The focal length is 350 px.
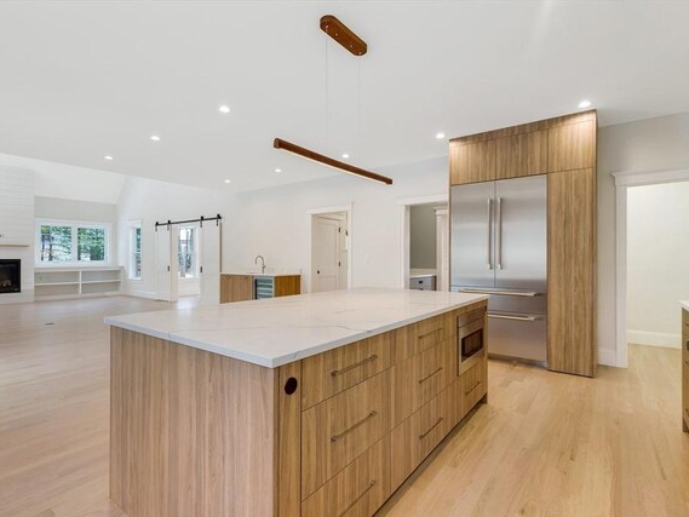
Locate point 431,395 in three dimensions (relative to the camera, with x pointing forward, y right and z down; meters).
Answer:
(2.00, 0.49, 0.78)

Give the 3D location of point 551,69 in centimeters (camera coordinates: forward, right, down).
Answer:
(272, 159, -145)

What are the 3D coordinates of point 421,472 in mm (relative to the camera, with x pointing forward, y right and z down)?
(1936, 425, 1174)

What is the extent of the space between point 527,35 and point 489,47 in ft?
0.77

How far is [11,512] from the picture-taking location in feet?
5.35

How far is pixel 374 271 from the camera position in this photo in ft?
18.8

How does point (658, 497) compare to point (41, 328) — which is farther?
point (41, 328)

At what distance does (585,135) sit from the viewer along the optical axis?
137 inches

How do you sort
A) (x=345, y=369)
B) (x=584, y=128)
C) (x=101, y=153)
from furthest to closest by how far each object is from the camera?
(x=101, y=153)
(x=584, y=128)
(x=345, y=369)

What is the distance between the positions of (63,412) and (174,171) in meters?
4.59

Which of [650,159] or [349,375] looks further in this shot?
[650,159]

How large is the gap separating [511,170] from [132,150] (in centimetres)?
504

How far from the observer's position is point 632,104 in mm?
3327

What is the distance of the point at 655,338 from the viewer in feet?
15.3

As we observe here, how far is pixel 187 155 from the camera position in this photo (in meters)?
5.29

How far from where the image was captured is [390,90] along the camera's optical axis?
3.10 metres

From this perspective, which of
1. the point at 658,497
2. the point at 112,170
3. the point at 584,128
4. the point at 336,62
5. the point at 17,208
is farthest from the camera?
the point at 17,208

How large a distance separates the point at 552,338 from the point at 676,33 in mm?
2696

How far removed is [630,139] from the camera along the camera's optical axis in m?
3.73

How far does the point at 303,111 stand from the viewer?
143 inches

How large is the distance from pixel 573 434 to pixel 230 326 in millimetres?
2375

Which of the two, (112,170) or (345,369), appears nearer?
(345,369)

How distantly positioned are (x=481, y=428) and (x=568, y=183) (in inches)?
102
